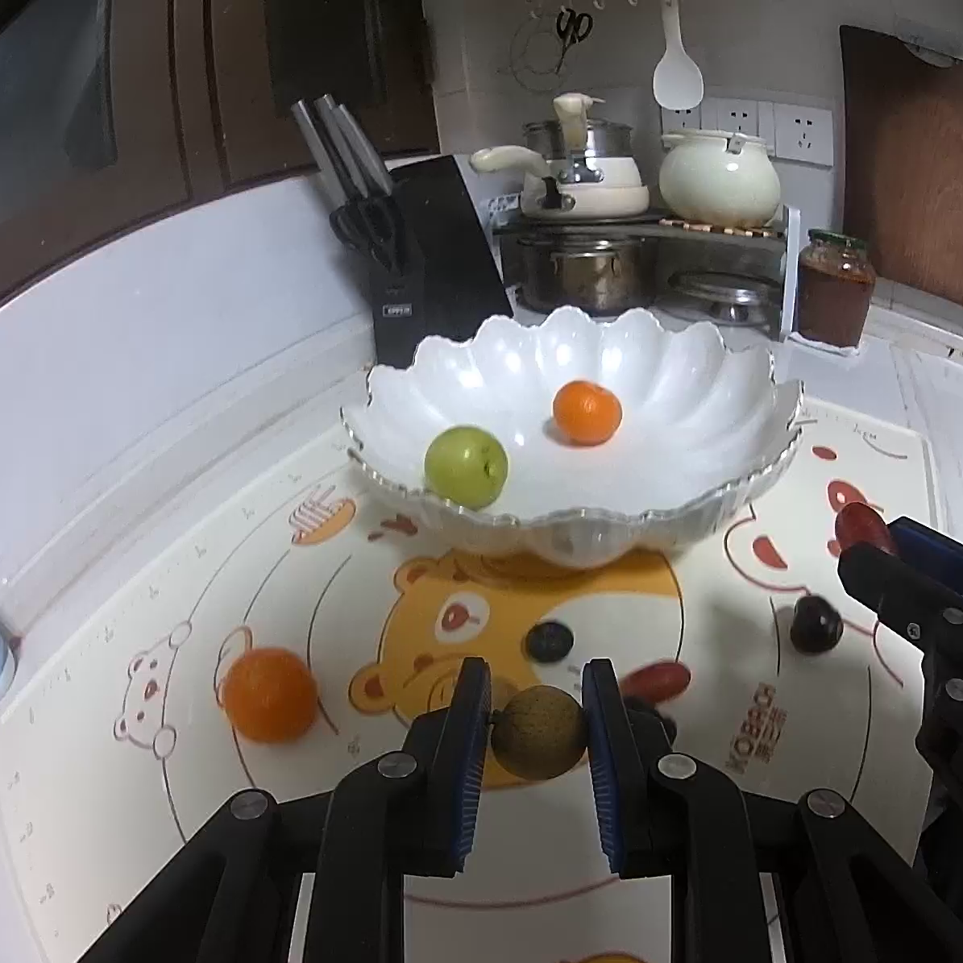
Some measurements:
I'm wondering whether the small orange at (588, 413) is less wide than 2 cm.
no
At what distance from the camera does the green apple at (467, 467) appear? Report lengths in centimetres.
27.1 cm
